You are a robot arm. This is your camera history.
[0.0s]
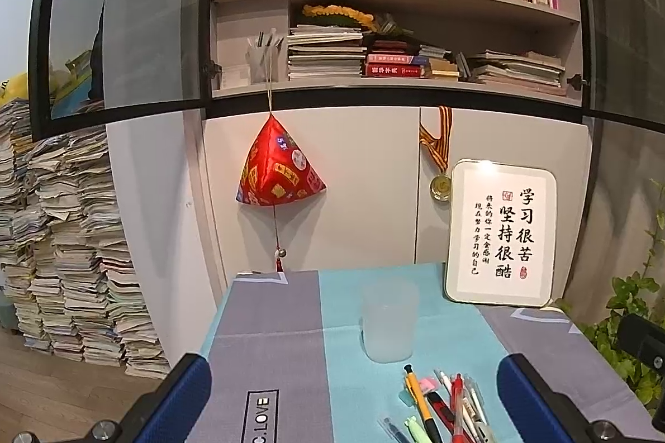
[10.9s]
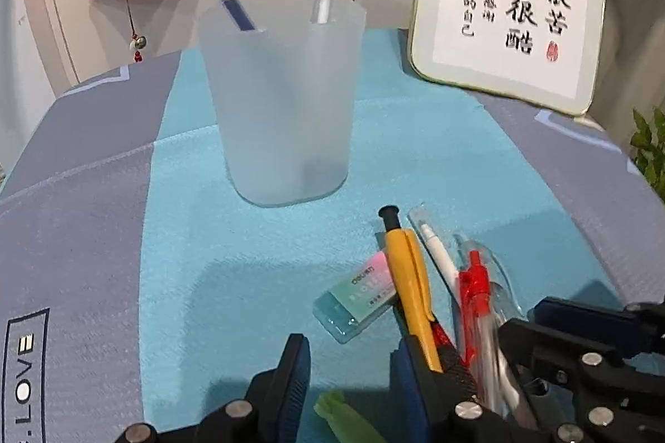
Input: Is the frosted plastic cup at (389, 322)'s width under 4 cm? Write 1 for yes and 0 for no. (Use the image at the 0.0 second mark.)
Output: 0
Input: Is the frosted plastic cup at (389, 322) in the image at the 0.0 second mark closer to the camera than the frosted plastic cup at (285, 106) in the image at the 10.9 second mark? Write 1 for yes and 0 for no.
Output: 0
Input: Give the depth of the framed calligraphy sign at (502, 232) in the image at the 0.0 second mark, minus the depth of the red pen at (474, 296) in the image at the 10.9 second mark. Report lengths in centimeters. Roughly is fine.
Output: 40 cm
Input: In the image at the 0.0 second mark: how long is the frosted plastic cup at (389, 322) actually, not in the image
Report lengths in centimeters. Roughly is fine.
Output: 11 cm
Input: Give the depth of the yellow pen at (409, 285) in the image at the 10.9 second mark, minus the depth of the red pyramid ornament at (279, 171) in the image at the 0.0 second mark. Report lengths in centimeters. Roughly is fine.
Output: -51 cm
